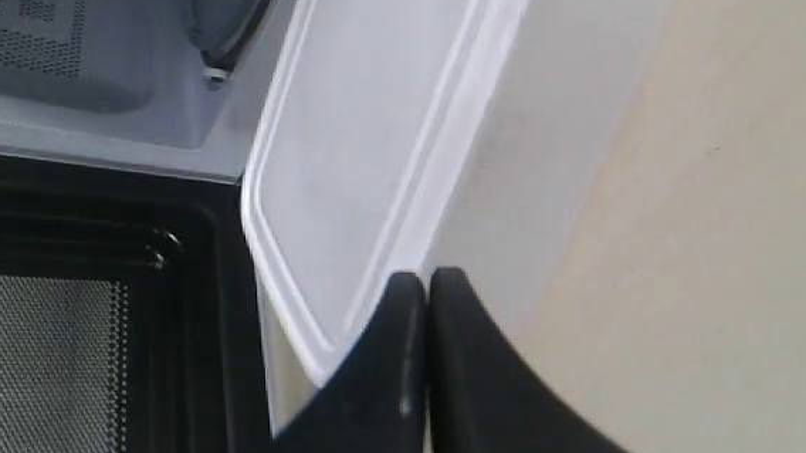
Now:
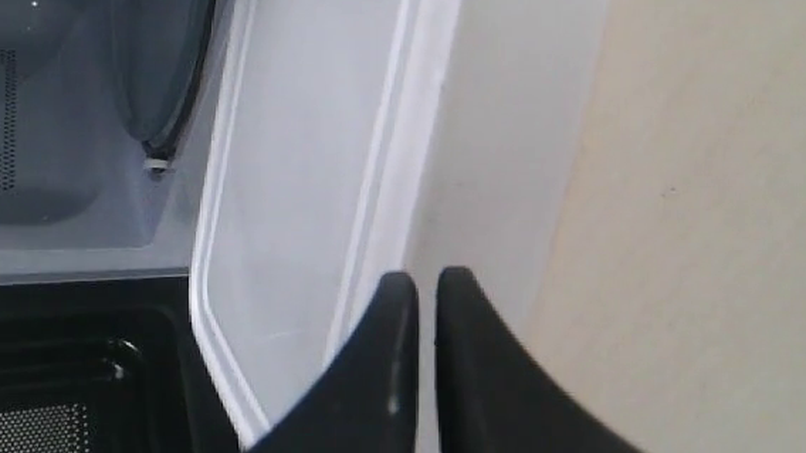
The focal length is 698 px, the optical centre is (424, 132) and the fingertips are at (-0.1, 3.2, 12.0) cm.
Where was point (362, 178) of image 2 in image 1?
[431, 98]
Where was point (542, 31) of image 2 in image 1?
out of view
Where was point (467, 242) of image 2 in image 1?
[518, 173]
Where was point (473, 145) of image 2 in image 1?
[538, 82]
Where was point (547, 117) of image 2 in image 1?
[608, 67]
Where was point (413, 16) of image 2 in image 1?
out of view
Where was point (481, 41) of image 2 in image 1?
out of view
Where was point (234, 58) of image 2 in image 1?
out of view
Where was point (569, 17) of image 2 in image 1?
out of view
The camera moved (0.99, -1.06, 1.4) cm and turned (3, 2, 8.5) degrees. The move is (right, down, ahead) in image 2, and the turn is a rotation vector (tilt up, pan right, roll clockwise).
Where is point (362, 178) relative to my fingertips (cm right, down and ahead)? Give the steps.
In image 1: (431, 98)
Lens distortion: small
Corrected for the turn = (431, 98) rotated by (-3, -2, -8.5) degrees = (404, 136)
Shift in x = 404 - 362 = 42 px
Pixels from centre = 404 - 424 = -20 px
Depth = (focal length · move right - pixels from centre · move ahead) / shift = (698 · 0.99 - (-20) · 1.4) / 42 = (691.02 - (-28)) / 42 = 719.02 / 42 = 17.1 cm
Right of the camera = (x - centre x) · depth / focal length = (362 - 424) · 17.1 / 698 = -1.5 cm
Down from the camera = (y - centre y) · depth / focal length = (178 - 132) · 17.1 / 698 = 1.1 cm
From the fingertips = (right, down, depth) - fingertips = (-1.5, 1.1, 17.1) - (-0.1, 3.2, 12.0) = (-1.4, -2.1, 5.1) cm
Between the fingers? no
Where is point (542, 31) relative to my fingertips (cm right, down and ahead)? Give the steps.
In image 1: out of view, so can't triangulate
Depth ≈ 17.8 cm
Right of the camera = (x - centre x) · depth / focal length = (542 - 424) · 17.8 / 698 = 3.0 cm
Down from the camera = (y - centre y) · depth / focal length = (31 - 132) · 17.8 / 698 = -2.6 cm
From the fingertips = (right, down, depth) - fingertips = (3.0, -2.6, 17.8) - (-0.1, 3.2, 12.0) = (3.1, -5.8, 5.8) cm
Between the fingers? no
